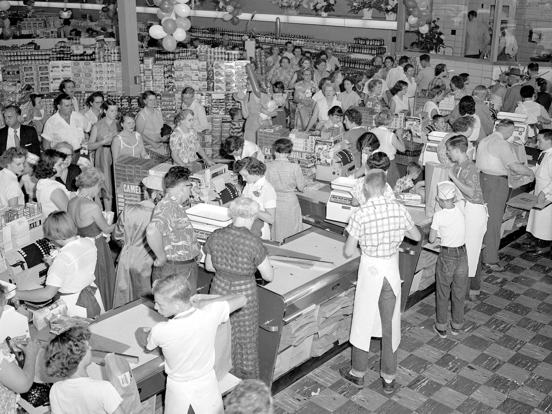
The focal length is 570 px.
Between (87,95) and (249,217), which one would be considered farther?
(87,95)

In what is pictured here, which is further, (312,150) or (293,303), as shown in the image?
(312,150)

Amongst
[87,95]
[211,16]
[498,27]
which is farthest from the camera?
[211,16]

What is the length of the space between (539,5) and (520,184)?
9.55 meters

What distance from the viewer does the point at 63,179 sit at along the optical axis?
6833mm

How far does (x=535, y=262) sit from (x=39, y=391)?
5809 mm

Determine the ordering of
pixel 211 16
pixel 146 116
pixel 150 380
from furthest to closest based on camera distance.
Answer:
pixel 211 16 → pixel 146 116 → pixel 150 380

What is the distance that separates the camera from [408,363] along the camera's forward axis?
4.98 m

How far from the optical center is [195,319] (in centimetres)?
308

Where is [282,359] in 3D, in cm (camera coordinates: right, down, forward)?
(5, 122, 455)

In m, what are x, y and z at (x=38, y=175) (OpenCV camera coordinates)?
(-2.26, -0.30, 5.42)

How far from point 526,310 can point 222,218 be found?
3345 millimetres

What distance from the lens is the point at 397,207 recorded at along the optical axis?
13.7ft

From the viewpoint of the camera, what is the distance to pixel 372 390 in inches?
182

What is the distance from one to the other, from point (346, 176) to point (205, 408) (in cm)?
372

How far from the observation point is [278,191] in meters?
5.73

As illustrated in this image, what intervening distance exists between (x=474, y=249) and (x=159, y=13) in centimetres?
804

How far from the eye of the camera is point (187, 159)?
6.93 meters

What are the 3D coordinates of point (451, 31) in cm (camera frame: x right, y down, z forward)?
(480, -481, 1555)

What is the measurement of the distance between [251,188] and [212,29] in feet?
49.2

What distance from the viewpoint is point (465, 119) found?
625 centimetres

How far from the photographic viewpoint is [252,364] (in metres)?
4.16
